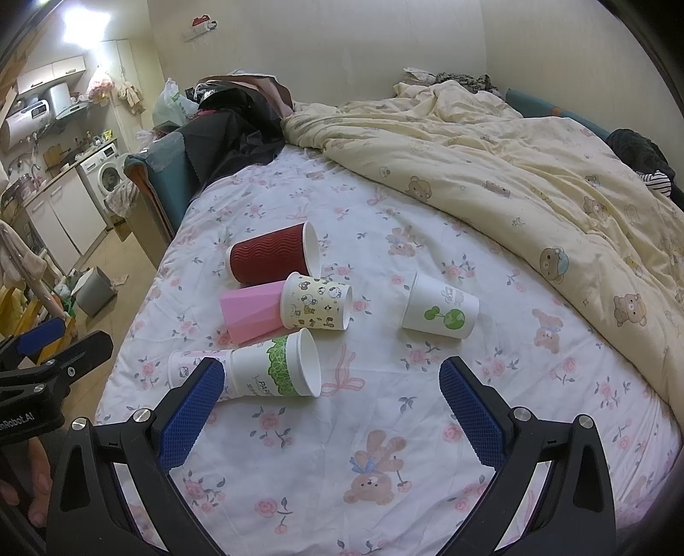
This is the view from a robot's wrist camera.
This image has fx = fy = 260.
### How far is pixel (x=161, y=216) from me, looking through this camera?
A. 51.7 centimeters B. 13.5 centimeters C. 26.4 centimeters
A.

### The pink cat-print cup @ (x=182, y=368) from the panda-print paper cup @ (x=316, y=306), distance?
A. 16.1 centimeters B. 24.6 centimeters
A.

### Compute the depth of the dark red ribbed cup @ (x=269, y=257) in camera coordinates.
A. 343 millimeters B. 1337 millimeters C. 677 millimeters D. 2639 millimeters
A.

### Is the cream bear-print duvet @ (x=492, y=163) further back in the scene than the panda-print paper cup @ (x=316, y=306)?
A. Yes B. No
A.

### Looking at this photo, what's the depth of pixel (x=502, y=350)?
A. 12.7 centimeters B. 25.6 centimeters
B.

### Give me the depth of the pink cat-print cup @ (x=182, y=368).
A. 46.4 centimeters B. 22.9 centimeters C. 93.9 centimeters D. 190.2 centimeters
B.

